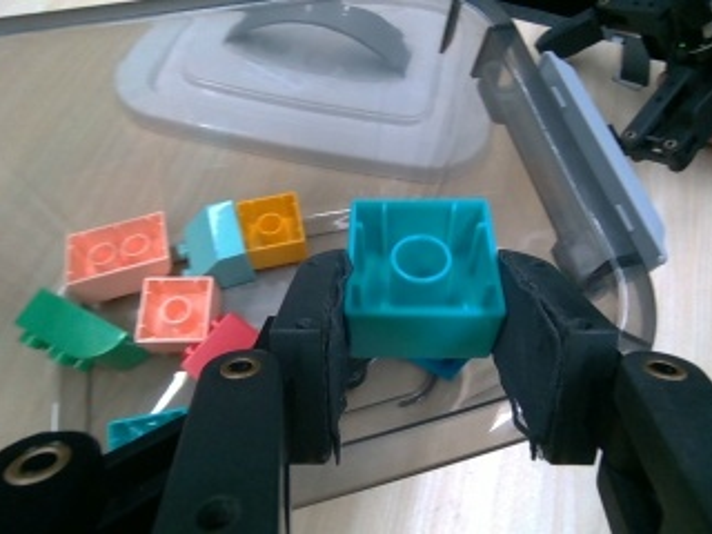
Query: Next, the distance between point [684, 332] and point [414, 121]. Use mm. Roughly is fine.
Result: 198
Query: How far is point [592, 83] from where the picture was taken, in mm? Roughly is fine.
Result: 322
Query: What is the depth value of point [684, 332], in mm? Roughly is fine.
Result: 255
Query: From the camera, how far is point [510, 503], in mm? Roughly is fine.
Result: 219
